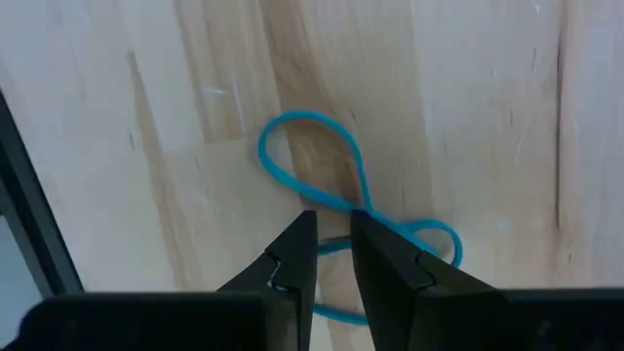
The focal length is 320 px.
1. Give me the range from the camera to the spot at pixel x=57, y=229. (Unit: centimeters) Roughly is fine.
Around 12 cm.
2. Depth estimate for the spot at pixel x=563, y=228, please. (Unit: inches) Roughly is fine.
Roughly 4 in from the viewpoint.
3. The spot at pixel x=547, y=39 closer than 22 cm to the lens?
Yep
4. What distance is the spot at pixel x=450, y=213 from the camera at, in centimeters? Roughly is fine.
Roughly 11 cm.
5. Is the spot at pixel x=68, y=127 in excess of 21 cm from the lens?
Nope
